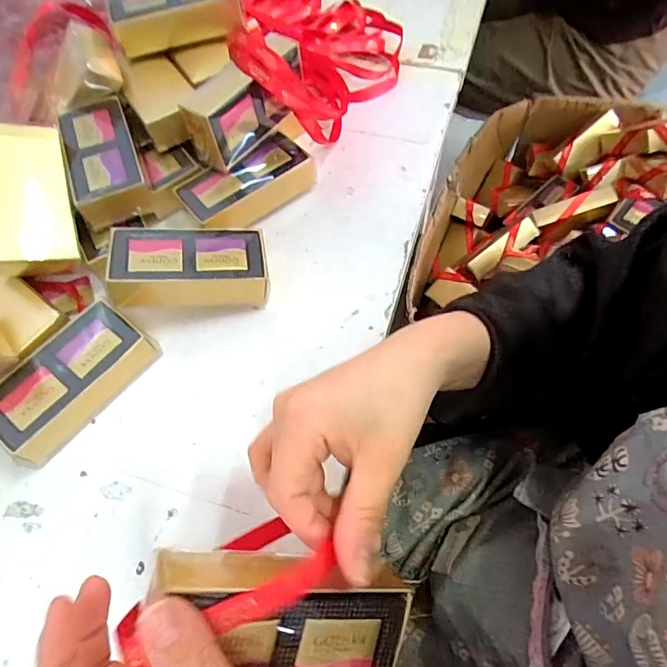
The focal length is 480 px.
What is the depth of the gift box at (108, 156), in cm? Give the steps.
Edges: (82, 107), (119, 223)
Real size ≈ 10.4 cm
Size in pixels = √((119 − 82)² + (223 − 107)²) = 122 px
Distance = focal length × real size / size in pixels = 480 × 10.4 / 122 = 40.9 cm
